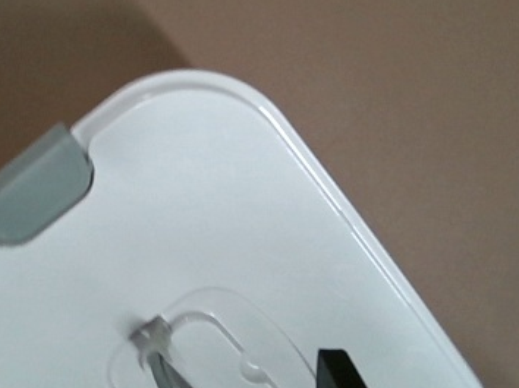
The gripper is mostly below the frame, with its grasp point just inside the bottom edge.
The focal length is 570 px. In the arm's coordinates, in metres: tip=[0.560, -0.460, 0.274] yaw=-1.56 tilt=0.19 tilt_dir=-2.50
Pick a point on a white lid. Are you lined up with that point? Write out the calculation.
White lid: at (195, 248)
Going straight down, the gripper lands at: (136, 229)
Offset right in the picture ≈ 0.030 m
Offset up in the picture ≈ -0.012 m
Picture right, in the arm's axes = (cos(yaw), sin(yaw)) = (cos(-1.56), sin(-1.56)) = (0.011, -1.000)
Picture up, in the arm's axes = (-sin(yaw), cos(yaw)) = (1.000, 0.011)
Move = offset right · picture right + offset up · picture up = 0.030 · (0.011, -1.000) + (-0.012) · (1.000, 0.011) = (-0.012, -0.030) m
Target = tip + move = (0.560, -0.460) + (-0.012, -0.030) = (0.548, -0.490) m
Distance to move = √((-0.012)² + (-0.030)²) = 0.032 m
Lined up (within 0.02 m)? 0.032 ≥ 0.02, so no
